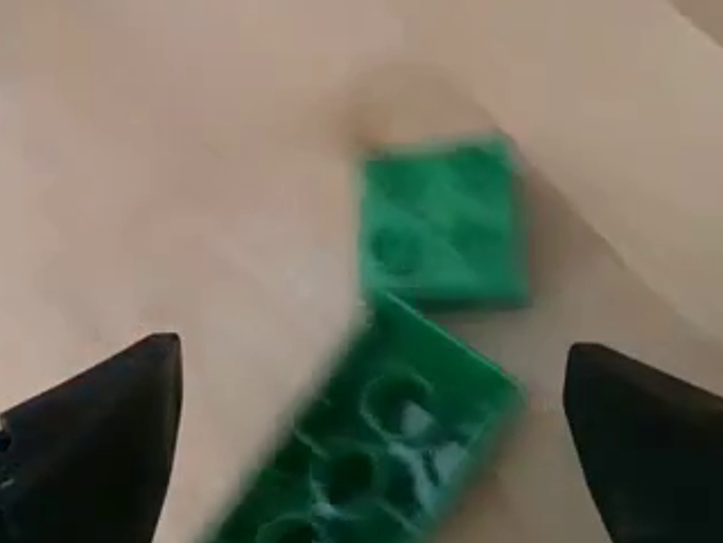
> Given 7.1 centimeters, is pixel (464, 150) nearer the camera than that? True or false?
False.
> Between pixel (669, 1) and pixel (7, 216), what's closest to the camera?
Pixel (669, 1).
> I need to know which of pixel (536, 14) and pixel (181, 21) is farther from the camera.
Pixel (181, 21).
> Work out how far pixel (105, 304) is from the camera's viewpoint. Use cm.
~18.5 centimeters.
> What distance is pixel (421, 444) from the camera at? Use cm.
~13.5 centimeters.
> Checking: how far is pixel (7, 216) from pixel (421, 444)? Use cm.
~13.9 centimeters.
